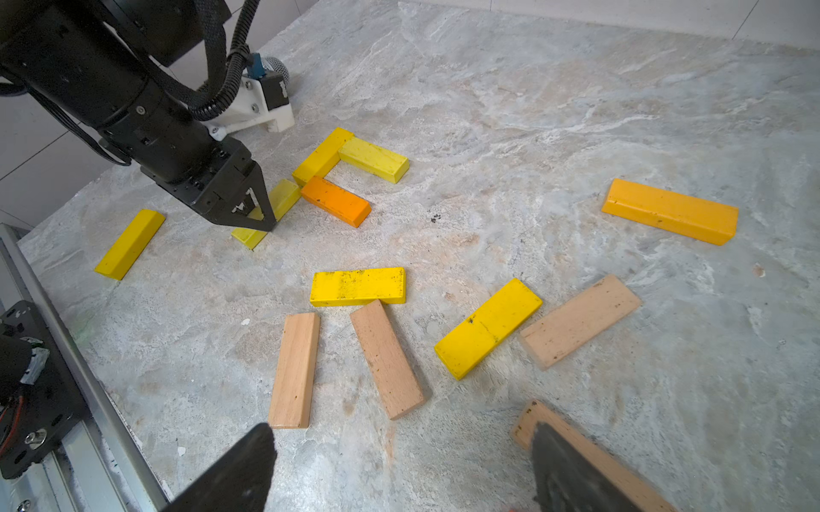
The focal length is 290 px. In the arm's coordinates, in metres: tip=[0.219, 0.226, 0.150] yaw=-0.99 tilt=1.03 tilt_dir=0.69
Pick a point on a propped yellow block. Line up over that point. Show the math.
Propped yellow block: at (124, 253)
Where the gripper would land: (432, 450)
Offset right in the picture ≈ -0.363 m
Offset up in the picture ≈ 0.193 m
Picture right, in the arm's axes = (cos(yaw), sin(yaw)) = (cos(-0.99), sin(-0.99)) = (0.549, -0.836)
Picture up, in the arm's axes = (-sin(yaw), cos(yaw)) = (0.836, 0.549)
Move = offset right · picture right + offset up · picture up = -0.363 · (0.549, -0.836) + 0.193 · (0.836, 0.549) = (-0.038, 0.409) m
Target = tip + move = (0.219, 0.226) + (-0.038, 0.409) = (0.181, 0.635) m
Length of the move = √((-0.038)² + 0.409²) = 0.411 m
Lined up before moving (within 0.02 m)? 0.411 ≥ 0.02, so no
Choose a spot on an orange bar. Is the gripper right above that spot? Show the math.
Orange bar: at (331, 198)
Where the gripper would land: (432, 450)
Offset right in the picture ≈ -0.102 m
Offset up in the picture ≈ 0.233 m
Picture right, in the arm's axes = (cos(yaw), sin(yaw)) = (cos(-0.99), sin(-0.99)) = (0.549, -0.836)
Picture up, in the arm's axes = (-sin(yaw), cos(yaw)) = (0.836, 0.549)
Move = offset right · picture right + offset up · picture up = -0.102 · (0.549, -0.836) + 0.233 · (0.836, 0.549) = (0.139, 0.213) m
Target = tip + move = (0.219, 0.226) + (0.139, 0.213) = (0.358, 0.439) m
Length of the move = √(0.139² + 0.213²) = 0.254 m
Lined up (within 0.02 m)? 0.254 ≥ 0.02, so no
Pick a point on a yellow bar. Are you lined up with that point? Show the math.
Yellow bar: at (374, 158)
Where the gripper would land: (432, 450)
Offset right in the picture ≈ -0.052 m
Offset up in the picture ≈ 0.282 m
Picture right, in the arm's axes = (cos(yaw), sin(yaw)) = (cos(-0.99), sin(-0.99)) = (0.549, -0.836)
Picture up, in the arm's axes = (-sin(yaw), cos(yaw)) = (0.836, 0.549)
Move = offset right · picture right + offset up · picture up = -0.052 · (0.549, -0.836) + 0.282 · (0.836, 0.549) = (0.207, 0.198) m
Target = tip + move = (0.219, 0.226) + (0.207, 0.198) = (0.426, 0.424) m
Length of the move = √(0.207² + 0.198²) = 0.286 m
Lined up (within 0.02 m)? 0.286 ≥ 0.02, so no
